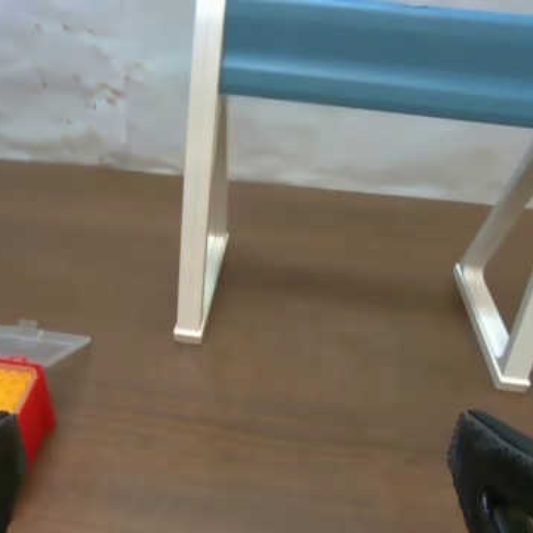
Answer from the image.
Q: Does the TCP fall short of the white leg at (510,353) after 16 cm along its heading? Answer in JSON.
A: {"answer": true}
Q: Would you say the white leg at (510,353) is left or right of the gripper? Answer in JSON.
A: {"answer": "right"}
